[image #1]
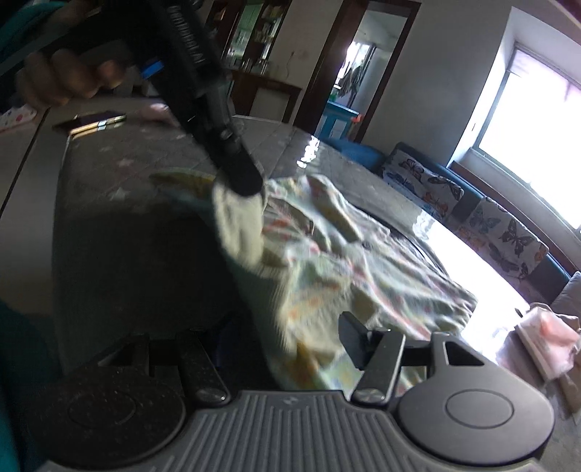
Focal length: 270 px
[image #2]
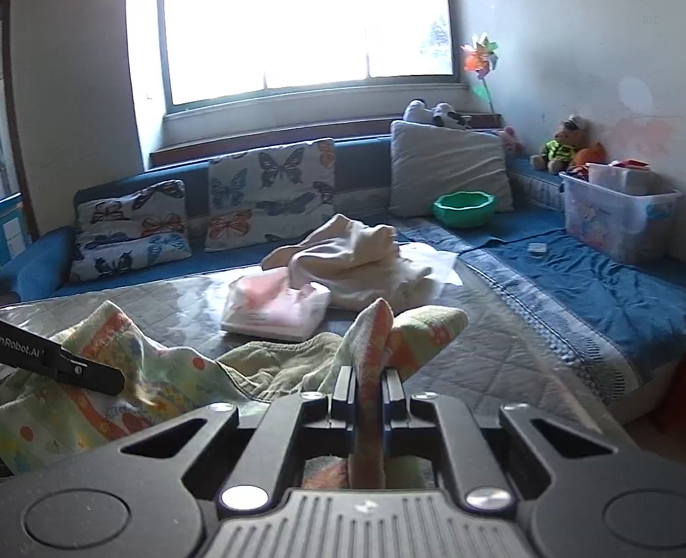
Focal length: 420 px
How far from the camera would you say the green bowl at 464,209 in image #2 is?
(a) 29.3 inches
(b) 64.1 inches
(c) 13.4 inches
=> (b) 64.1 inches
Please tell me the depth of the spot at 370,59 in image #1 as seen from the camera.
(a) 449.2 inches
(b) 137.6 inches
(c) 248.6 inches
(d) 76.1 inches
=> (b) 137.6 inches
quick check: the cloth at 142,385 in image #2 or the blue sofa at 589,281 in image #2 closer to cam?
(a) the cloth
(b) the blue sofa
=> (a) the cloth
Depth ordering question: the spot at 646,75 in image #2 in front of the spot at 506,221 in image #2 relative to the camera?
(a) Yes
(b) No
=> (a) Yes
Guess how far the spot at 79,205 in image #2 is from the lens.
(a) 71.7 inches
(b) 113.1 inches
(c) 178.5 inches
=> (a) 71.7 inches
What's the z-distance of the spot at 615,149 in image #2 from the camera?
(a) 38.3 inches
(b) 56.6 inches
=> (b) 56.6 inches
